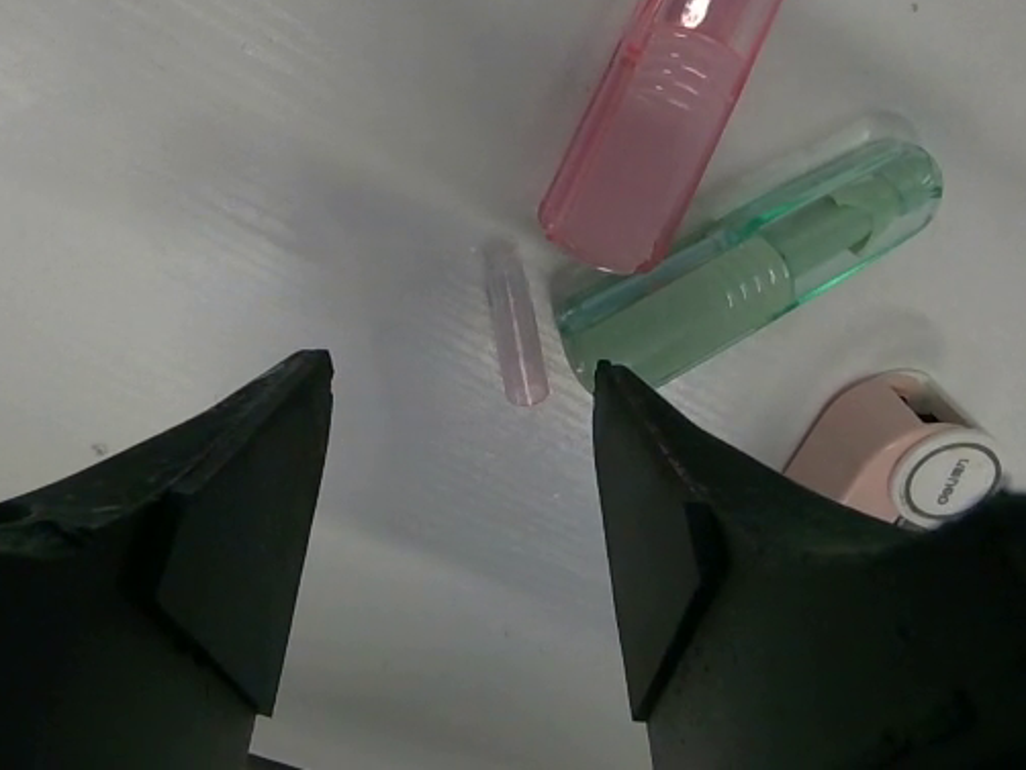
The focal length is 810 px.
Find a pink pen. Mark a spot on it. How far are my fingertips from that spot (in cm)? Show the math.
Where the fingertips would meet: at (455, 377), depth: about 14.9 cm
Pink pen: at (659, 111), depth: about 15.0 cm
Forward = object depth - fingertip depth = 15.0 - 14.9 = 0.1 cm
Right of the fingertips: about 3.8 cm
Down from the fingertips: about -4.9 cm
Distance = sqrt(forward^2 + right^2 + down^2) = sqrt(0.1^2 + 3.8^2 + (-4.9)^2) = 6.2 cm
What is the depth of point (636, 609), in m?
0.100
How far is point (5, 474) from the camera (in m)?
0.186
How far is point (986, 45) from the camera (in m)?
0.160
